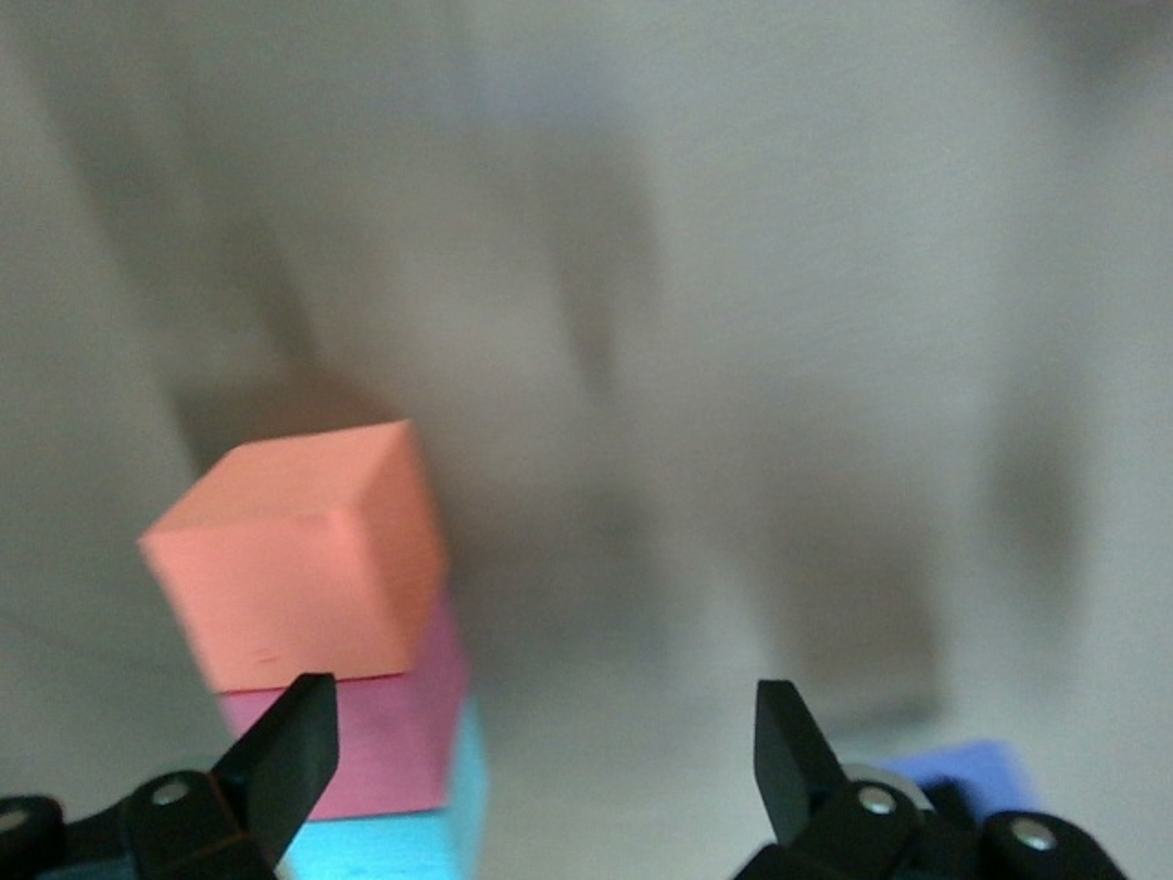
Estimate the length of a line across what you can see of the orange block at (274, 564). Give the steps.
Actual size ≈ 9.2 cm
Endpoints: (159, 581), (442, 541)
Apparent size = √((442 - 159)² + (581 - 541)²) = 286 px
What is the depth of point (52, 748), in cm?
31.3
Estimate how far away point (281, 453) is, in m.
0.232
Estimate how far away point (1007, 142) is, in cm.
20.2
